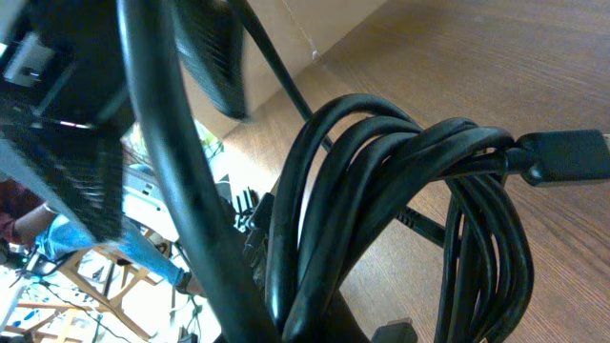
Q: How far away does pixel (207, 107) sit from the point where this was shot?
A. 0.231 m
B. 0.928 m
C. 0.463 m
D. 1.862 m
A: B. 0.928 m
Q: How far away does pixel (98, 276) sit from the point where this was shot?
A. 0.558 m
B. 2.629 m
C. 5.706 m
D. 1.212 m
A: B. 2.629 m
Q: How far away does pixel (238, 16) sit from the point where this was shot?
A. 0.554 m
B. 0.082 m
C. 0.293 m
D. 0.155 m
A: D. 0.155 m
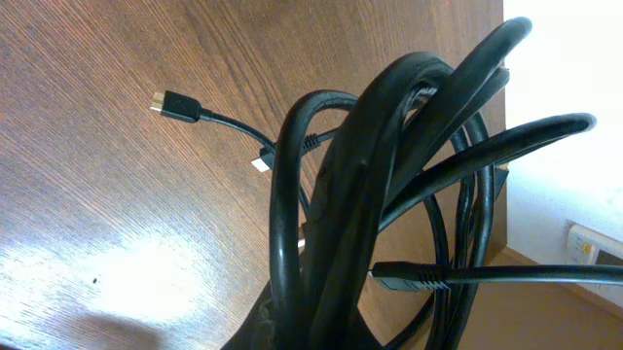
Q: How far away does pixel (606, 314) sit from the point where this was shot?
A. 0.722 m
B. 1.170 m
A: A. 0.722 m
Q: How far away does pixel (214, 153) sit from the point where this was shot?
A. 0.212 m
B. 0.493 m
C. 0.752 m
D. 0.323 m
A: D. 0.323 m
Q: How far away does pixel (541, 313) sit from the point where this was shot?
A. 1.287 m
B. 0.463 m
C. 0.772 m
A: C. 0.772 m
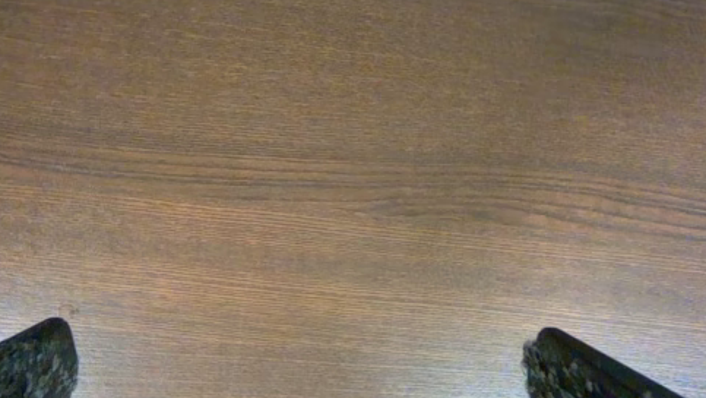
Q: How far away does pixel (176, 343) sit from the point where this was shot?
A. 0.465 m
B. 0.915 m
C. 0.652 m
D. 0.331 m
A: D. 0.331 m
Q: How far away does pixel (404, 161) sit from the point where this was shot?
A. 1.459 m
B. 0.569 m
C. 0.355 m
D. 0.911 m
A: C. 0.355 m
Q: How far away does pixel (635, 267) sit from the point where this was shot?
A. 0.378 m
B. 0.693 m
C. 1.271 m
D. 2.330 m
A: A. 0.378 m
